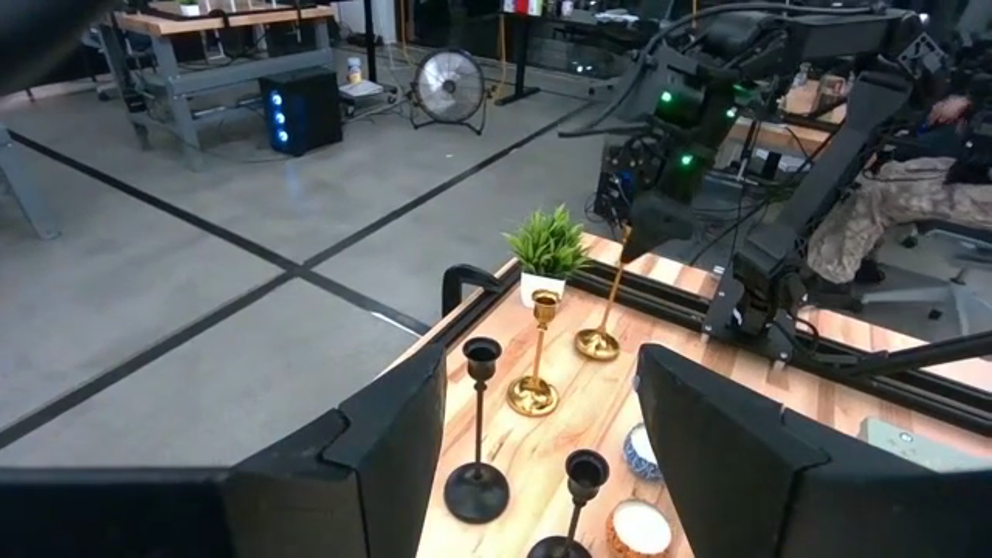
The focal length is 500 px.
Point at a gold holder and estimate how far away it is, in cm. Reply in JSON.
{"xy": [532, 394], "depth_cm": 67.2}
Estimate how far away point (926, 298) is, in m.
2.353
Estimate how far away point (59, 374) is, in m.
1.812
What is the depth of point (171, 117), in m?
3.694
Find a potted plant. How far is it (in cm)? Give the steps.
Position in the image: (546, 241)
Opposite edges: (539, 211), (560, 295)
Size in pixels = √((560 - 539)² + (295 - 211)²) = 87 px
Actual size ≈ 13.7 cm
Depth = focal length × actual size / size in pixels = 500 × 13.7 / 87 = 78.7 cm
